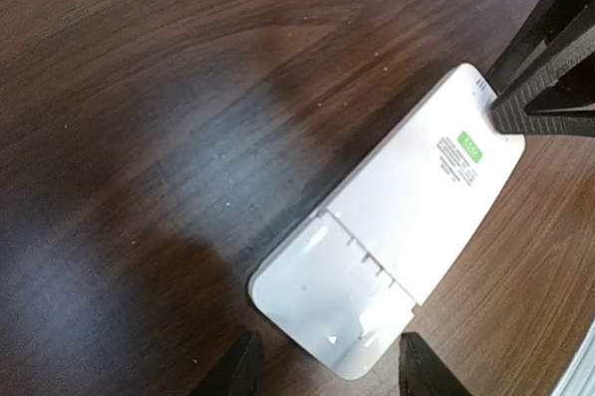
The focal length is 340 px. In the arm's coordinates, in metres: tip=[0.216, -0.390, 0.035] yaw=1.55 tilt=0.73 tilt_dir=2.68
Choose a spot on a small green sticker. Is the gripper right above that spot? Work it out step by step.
Small green sticker: at (465, 141)
Going straight down, the gripper lands at: (317, 338)
Gap right in the image: about 0.063 m
Gap up in the image: about 0.074 m
Image right, in the arm's axes = (cos(yaw), sin(yaw)) = (cos(1.55), sin(1.55)) = (0.021, 1.000)
Image up, in the arm's axes = (-sin(yaw), cos(yaw)) = (-1.000, 0.021)
Move = gap right * image right + gap up * image up = 0.063 * (0.021, 1.000) + 0.074 * (-1.000, 0.021) = (-0.073, 0.065) m
Target = tip + move = (0.216, -0.390) + (-0.073, 0.065) = (0.143, -0.325) m
Distance to move = sqrt((-0.073)^2 + 0.065^2) = 0.098 m
Lined up (within 0.02 m)? 0.098 >= 0.02, so no
